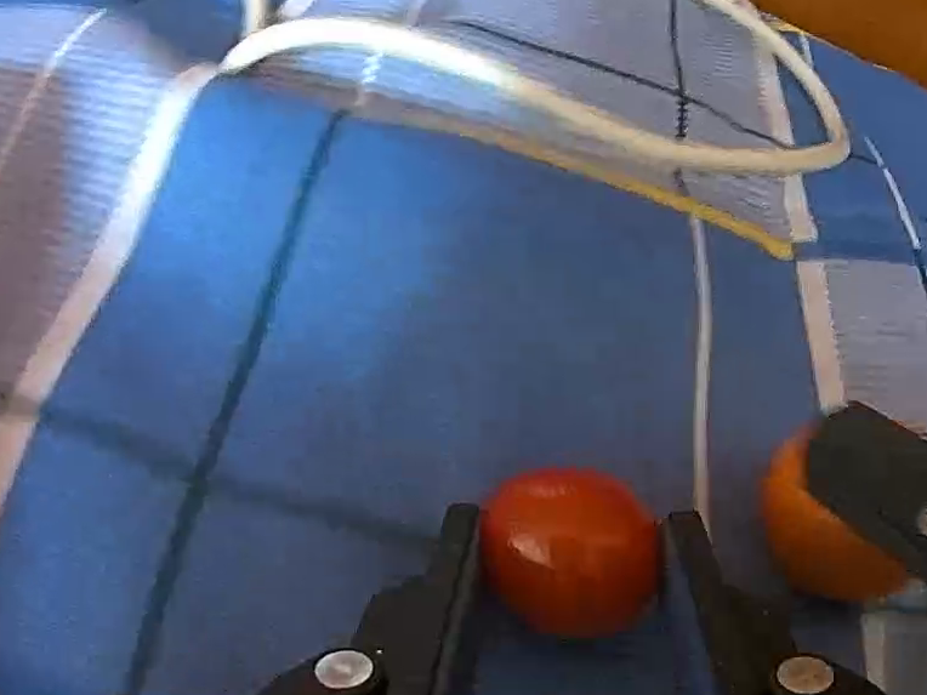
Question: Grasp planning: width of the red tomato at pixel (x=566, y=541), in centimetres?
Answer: about 3 centimetres

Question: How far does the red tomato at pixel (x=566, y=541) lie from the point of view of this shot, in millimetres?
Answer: about 104 millimetres

